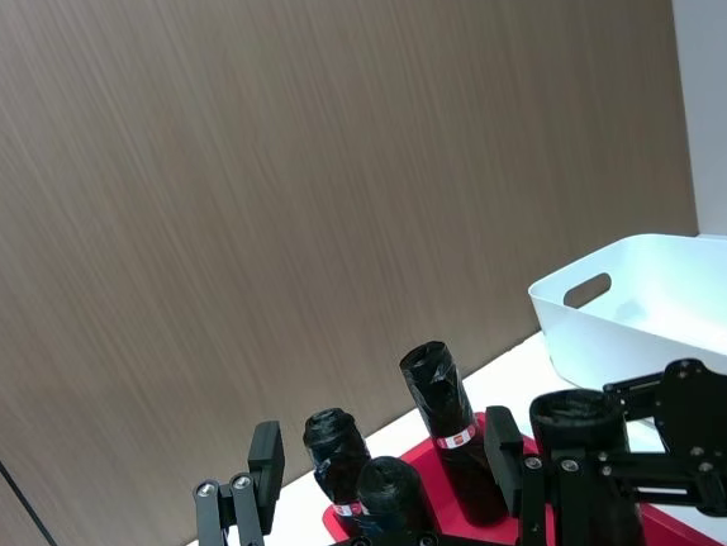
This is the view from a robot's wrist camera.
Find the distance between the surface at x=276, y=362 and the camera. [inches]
21.8in.
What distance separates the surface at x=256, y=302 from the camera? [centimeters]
53.3cm.
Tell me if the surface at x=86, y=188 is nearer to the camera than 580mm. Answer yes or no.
Yes.
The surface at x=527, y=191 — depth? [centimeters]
67.1cm.
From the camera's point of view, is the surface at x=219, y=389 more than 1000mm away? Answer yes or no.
No.
